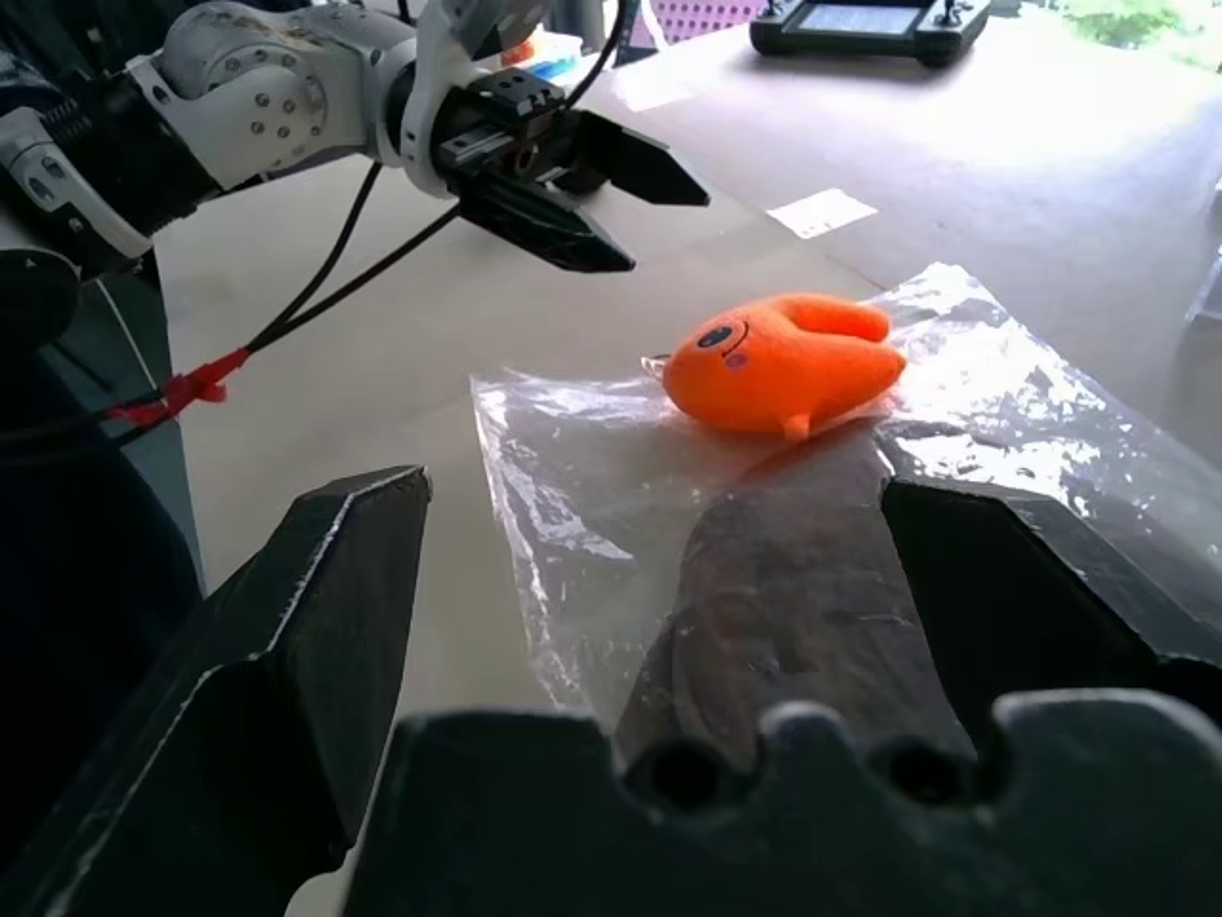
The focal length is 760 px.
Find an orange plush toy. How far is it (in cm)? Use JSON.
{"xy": [791, 362], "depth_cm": 30.0}
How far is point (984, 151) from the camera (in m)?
0.512
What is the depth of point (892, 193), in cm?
48.9
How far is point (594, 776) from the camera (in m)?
0.048
